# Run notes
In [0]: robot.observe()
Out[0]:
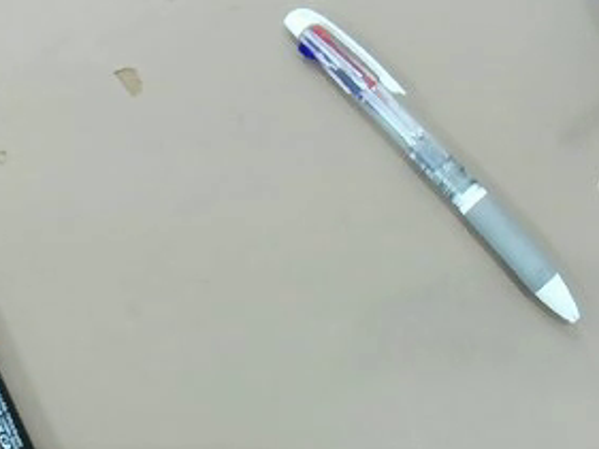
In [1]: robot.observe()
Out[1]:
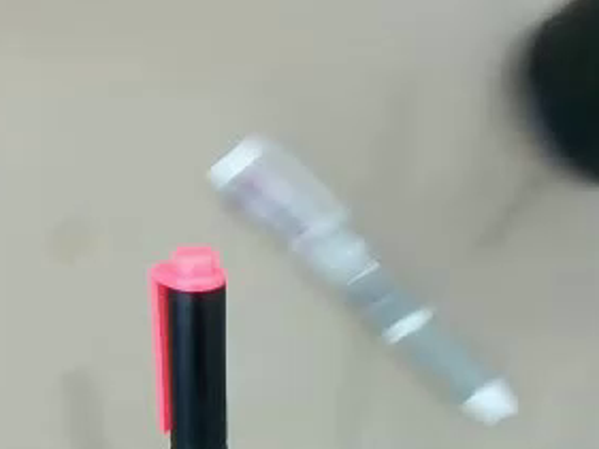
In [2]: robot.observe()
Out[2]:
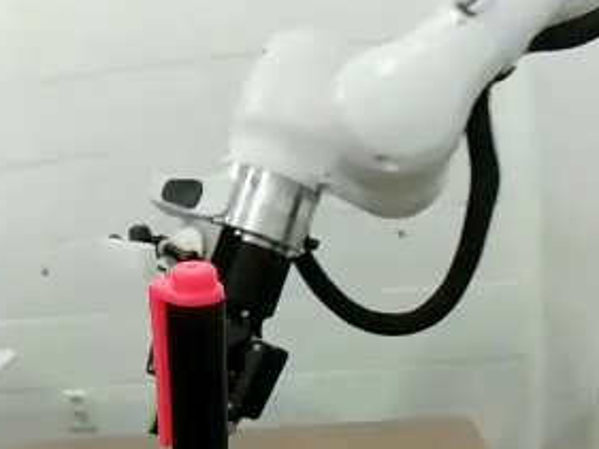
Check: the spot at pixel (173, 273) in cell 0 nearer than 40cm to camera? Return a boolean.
True

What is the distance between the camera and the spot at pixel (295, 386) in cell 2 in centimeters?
179.1cm from the camera.

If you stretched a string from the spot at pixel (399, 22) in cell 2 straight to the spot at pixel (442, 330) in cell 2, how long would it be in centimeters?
Best guess: 70.8cm.

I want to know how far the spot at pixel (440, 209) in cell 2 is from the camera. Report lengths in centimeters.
Maybe 174.3cm.

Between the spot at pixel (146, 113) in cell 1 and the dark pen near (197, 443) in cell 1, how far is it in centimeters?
Close to 17.8cm.

